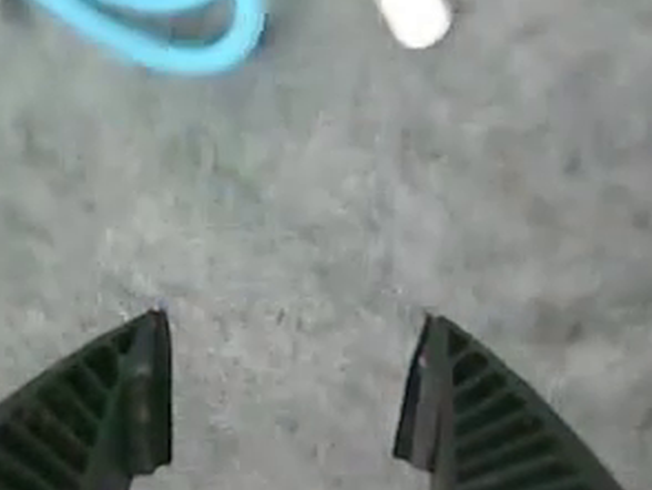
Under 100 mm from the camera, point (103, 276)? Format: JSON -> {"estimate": false}
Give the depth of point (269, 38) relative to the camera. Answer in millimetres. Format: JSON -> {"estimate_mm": 210}
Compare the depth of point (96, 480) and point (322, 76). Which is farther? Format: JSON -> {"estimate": "point (322, 76)"}
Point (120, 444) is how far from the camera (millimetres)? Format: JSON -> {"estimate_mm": 118}
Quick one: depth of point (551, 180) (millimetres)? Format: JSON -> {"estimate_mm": 228}
